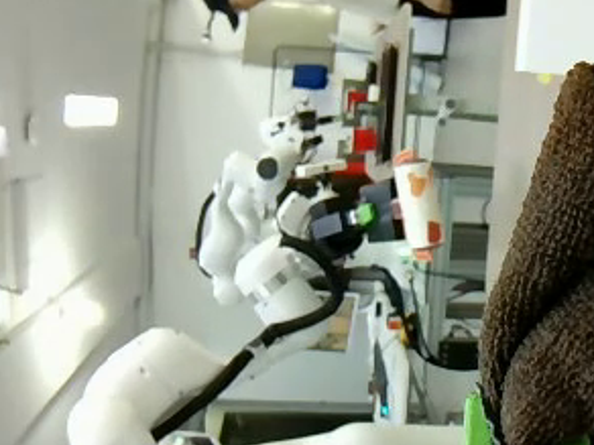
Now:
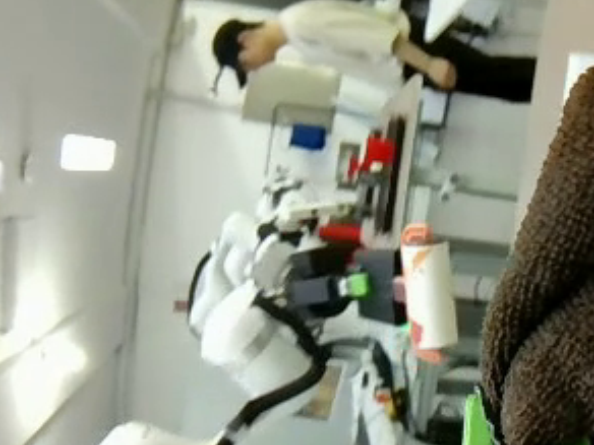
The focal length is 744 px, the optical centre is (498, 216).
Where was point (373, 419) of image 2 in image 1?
[387, 347]
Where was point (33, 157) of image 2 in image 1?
[36, 119]
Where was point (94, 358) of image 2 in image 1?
[112, 311]
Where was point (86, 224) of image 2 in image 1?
[94, 181]
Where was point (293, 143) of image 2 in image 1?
[295, 84]
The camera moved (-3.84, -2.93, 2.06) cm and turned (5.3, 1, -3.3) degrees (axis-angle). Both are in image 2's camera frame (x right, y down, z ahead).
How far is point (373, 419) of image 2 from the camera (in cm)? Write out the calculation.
Match in image 1: (387, 347)
Lens distortion: too large to triangulate
Depth ≈ 269.8 cm
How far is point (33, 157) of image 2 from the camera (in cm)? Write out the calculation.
Match in image 1: (36, 119)
Lens distortion: too large to triangulate
Depth ≈ 305.9 cm
